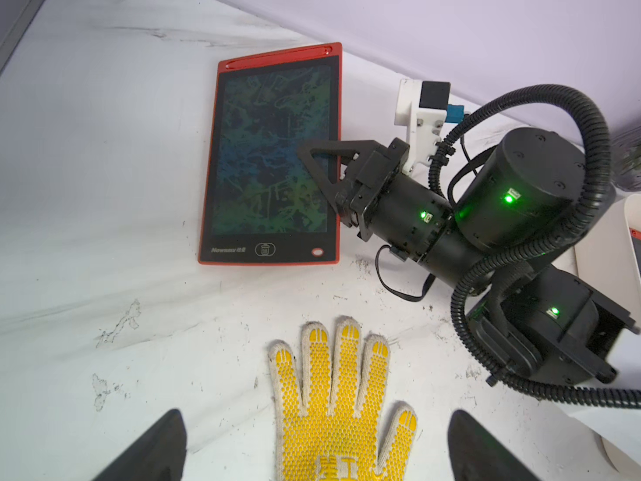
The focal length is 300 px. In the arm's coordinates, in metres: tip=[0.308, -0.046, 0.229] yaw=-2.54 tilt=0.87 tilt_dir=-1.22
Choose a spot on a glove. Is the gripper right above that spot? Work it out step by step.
Glove: at (335, 410)
Spot straight below the gripper: (262, 396)
Error right in the image ≈ 0.072 m
Error up in the image ≈ -0.013 m
Image right, in the arm's axes = (cos(yaw), sin(yaw)) = (cos(-2.54), sin(-2.54)) = (-0.824, -0.566)
Image up, in the arm's axes = (-sin(yaw), cos(yaw)) = (0.566, -0.824)
Move = error right * image right + error up * image up = 0.072 * (-0.824, -0.566) + (-0.013) * (0.566, -0.824) = (-0.067, -0.030) m
New position = tip + move = (0.308, -0.046) + (-0.067, -0.030) = (0.241, -0.076) m
Distance to move = sqrt((-0.067)^2 + (-0.030)^2) = 0.073 m
Lined up (within 0.02 m)? 0.073 >= 0.02, so no
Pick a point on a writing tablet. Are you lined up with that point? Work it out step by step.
Writing tablet: at (262, 150)
Spot straight below the gripper: (262, 396)
Error right in the image ≈ -0.021 m
Error up in the image ≈ 0.224 m
Image right, in the arm's axes = (cos(yaw), sin(yaw)) = (cos(-2.54), sin(-2.54)) = (-0.824, -0.566)
Image up, in the arm's axes = (-sin(yaw), cos(yaw)) = (0.566, -0.824)
Move = error right * image right + error up * image up = -0.021 * (-0.824, -0.566) + 0.224 * (0.566, -0.824) = (0.144, -0.173) m
New position = tip + move = (0.308, -0.046) + (0.144, -0.173) = (0.452, -0.219) m
Distance to move = sqrt(0.144^2 + (-0.173)^2) = 0.225 m
Lined up (within 0.02 m)? 0.225 >= 0.02, so no
